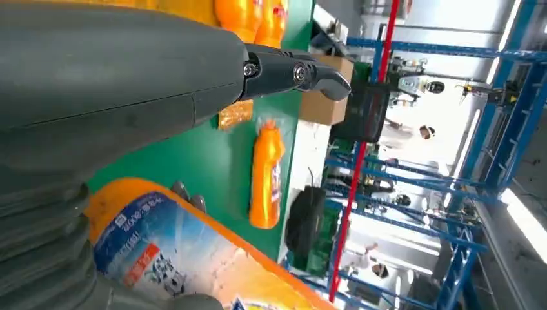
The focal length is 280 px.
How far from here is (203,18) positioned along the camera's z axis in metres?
0.420

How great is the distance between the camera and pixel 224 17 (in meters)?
0.424

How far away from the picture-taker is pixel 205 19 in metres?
0.424
